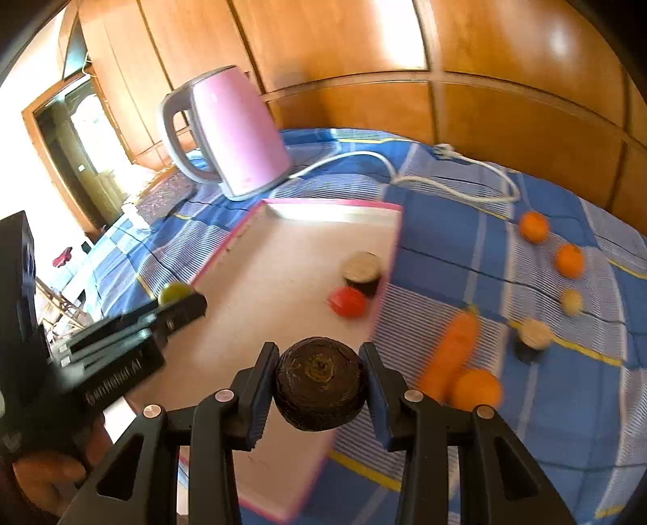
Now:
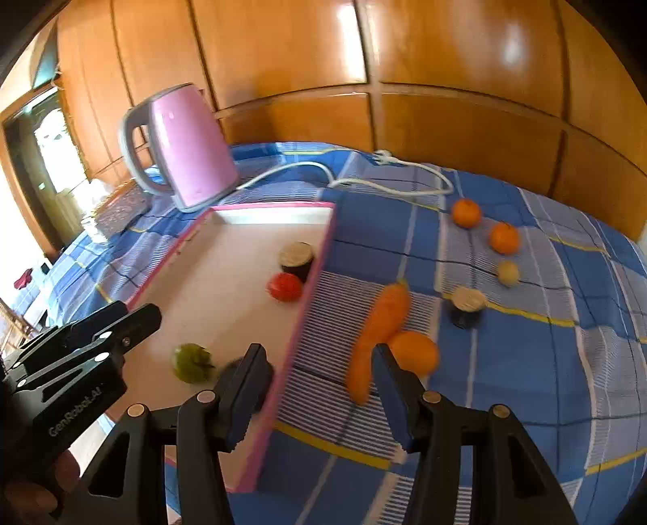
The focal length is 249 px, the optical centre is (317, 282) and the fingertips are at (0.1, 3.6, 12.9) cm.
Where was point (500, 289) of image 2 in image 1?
[562, 319]
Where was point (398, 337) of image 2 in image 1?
[464, 370]
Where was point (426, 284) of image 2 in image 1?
[493, 307]
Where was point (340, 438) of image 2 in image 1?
[393, 471]
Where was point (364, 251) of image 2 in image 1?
[432, 263]
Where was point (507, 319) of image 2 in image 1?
[566, 354]
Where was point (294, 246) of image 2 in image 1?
[359, 256]
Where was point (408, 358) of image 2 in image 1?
[473, 394]
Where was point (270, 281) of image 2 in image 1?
[332, 294]
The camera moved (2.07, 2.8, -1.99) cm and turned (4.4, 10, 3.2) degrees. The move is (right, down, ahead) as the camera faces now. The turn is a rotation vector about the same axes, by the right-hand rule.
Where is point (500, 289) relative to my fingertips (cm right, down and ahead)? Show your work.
Match in image 1: (562, 319)
Lens distortion: too large to triangulate
Depth by eye ≈ 20.2 cm
Right of the camera ≈ 18.4 cm
Down from the camera ≈ 0.7 cm
From the fingertips = (right, down, depth) - fingertips = (18.4, 0.7, 20.2) - (0.1, 3.6, 12.9) = (18.3, -2.9, 7.3) cm
Is that point where the fingertips would close? no
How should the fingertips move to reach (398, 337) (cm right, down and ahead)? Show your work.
Match in image 1: (464, 370)
Lens distortion: too large to triangulate
Depth by eye ≈ 16.2 cm
Right of the camera ≈ 5.5 cm
Down from the camera ≈ 3.8 cm
From the fingertips = (right, down, depth) - fingertips = (5.5, 3.8, 16.2) - (0.1, 3.6, 12.9) = (5.4, 0.2, 3.3) cm
Is that point where the fingertips would close? no
